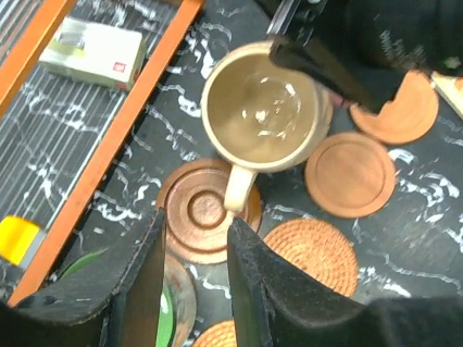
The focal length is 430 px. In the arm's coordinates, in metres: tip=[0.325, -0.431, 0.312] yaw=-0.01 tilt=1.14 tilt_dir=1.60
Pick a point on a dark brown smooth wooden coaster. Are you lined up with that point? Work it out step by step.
Dark brown smooth wooden coaster: at (349, 171)
Spot straight below the gripper: (227, 264)
Offset right in the picture ≈ 0.126 m
Offset up in the picture ≈ 0.091 m
Picture right, in the arm's axes = (cos(yaw), sin(yaw)) = (cos(-0.01), sin(-0.01)) = (1.000, -0.010)
Picture up, in the arm's axes = (-sin(yaw), cos(yaw)) = (0.010, 1.000)
Move = offset right × picture right + offset up × picture up = 0.126 × (1.000, -0.010) + 0.091 × (0.010, 1.000) = (0.127, 0.090) m
Goal = tip + move = (0.325, -0.431) + (0.127, 0.090) = (0.452, -0.341) m
Distance to move = √(0.127² + 0.090²) = 0.156 m
Lined up (within 0.02 m)? 0.156 ≥ 0.02, so no
